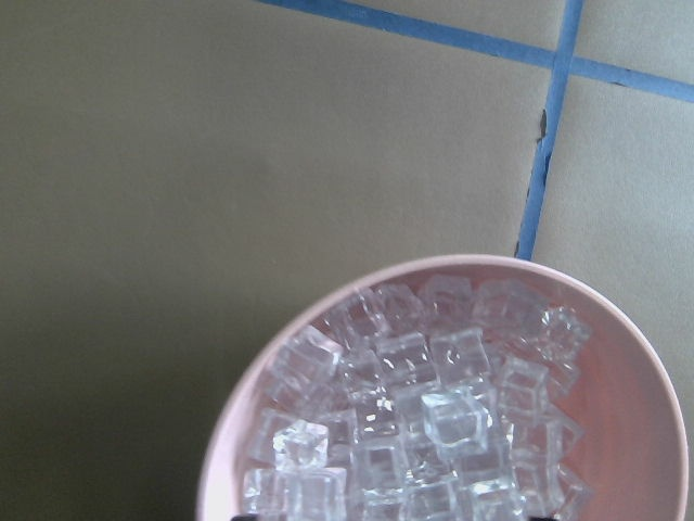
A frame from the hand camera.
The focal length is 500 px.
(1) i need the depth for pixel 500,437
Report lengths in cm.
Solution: Around 24 cm.
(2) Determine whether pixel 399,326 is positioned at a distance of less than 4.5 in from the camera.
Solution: nope
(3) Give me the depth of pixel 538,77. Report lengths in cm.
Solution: Close to 29 cm.
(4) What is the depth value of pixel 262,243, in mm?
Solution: I'd say 281 mm.
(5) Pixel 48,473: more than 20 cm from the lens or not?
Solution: yep
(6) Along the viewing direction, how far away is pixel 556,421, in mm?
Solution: Around 247 mm.
